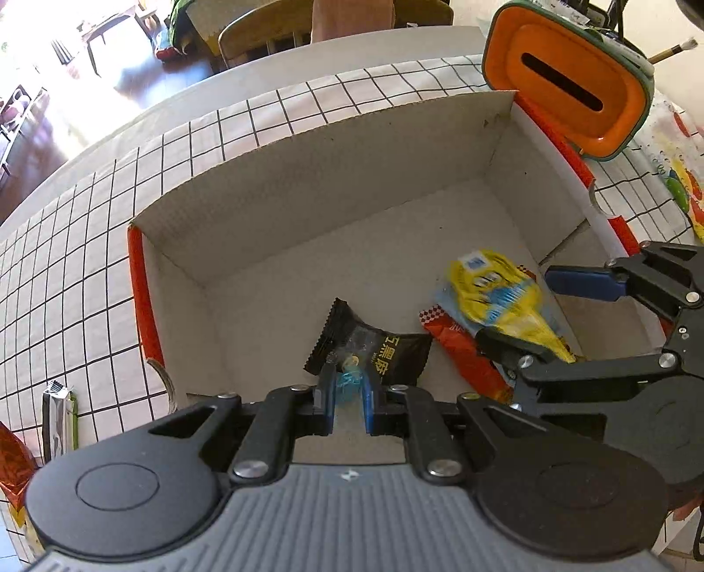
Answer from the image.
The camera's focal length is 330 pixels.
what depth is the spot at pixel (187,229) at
186 mm
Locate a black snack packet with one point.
(374,352)
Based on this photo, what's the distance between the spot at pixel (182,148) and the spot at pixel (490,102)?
311 mm
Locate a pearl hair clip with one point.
I can't see the pearl hair clip here.
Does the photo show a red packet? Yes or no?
yes
